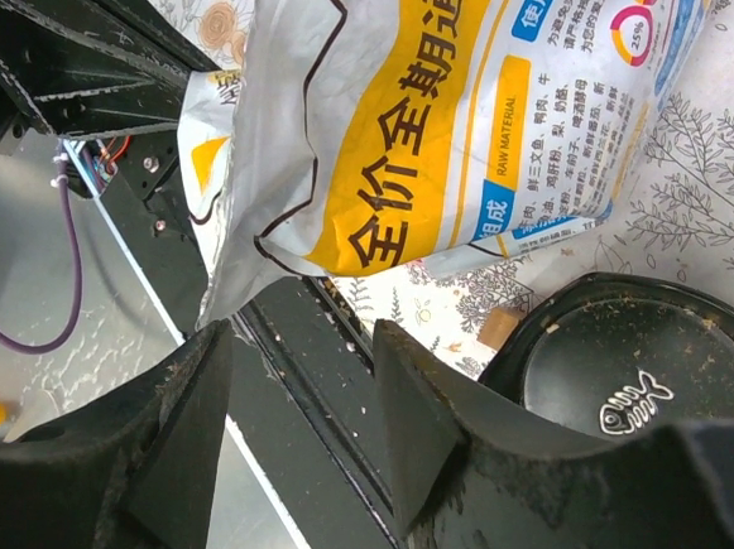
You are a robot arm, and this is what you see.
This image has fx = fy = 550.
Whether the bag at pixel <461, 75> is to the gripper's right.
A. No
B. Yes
B. Yes
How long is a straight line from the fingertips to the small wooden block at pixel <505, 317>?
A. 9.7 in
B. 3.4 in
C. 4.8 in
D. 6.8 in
D. 6.8 in
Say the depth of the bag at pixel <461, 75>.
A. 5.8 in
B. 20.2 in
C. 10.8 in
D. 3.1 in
A. 5.8 in
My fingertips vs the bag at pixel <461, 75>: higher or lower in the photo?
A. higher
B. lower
B. lower
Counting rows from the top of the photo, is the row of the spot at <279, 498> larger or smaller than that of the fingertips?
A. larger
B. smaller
A. larger
